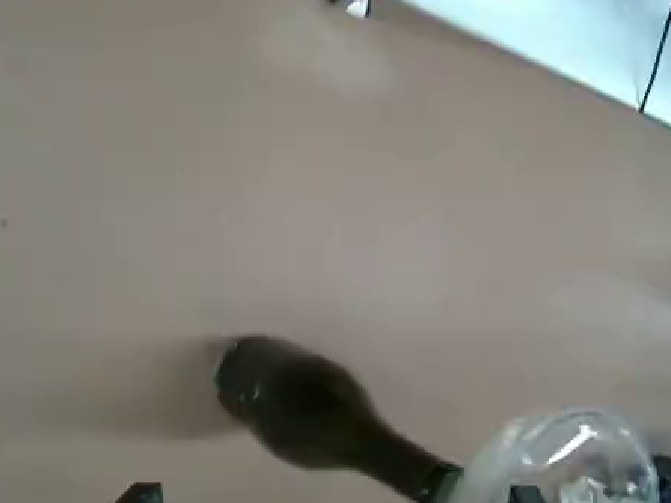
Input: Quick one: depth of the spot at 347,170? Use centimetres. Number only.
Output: 58.4
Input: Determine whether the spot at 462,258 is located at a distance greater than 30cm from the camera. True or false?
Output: true
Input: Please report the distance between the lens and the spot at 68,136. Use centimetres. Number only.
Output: 47.7
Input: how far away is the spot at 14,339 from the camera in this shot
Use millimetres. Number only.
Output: 461
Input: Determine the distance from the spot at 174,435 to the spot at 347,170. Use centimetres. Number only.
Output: 29.6
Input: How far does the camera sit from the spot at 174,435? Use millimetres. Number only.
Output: 515
